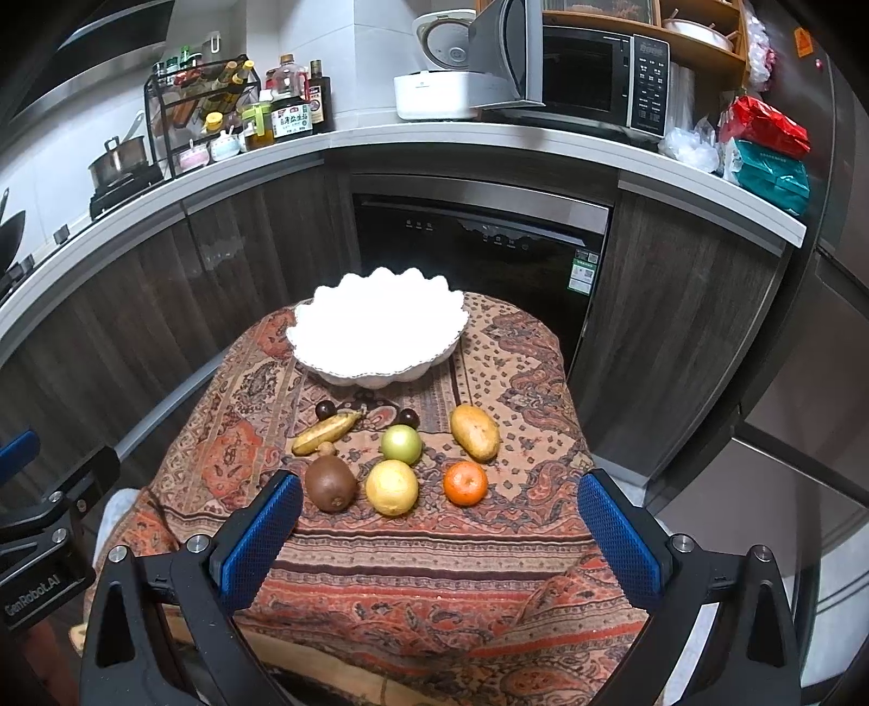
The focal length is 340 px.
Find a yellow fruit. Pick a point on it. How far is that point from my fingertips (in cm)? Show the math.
Where the fingertips would meet: pixel (441, 466), depth: about 12.9 cm
Yellow fruit: pixel (390, 486), depth: about 31.8 cm
Ahead = object depth - fingertip depth = 31.8 - 12.9 = 18.9 cm
Right of the fingertips: about -4.9 cm
Down from the fingertips: about 7.6 cm
Total distance = sqrt(ahead^2 + right^2 + down^2) = sqrt(18.9^2 + (-4.9)^2 + 7.6^2) = 21.0 cm
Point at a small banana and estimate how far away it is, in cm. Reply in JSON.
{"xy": [330, 430], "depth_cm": 40.5}
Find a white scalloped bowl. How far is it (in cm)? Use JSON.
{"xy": [378, 329], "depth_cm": 57.6}
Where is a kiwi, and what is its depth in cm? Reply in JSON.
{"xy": [330, 484], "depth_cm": 32.3}
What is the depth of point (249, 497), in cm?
34.9
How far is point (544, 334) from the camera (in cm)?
56.4
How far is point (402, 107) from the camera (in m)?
0.73
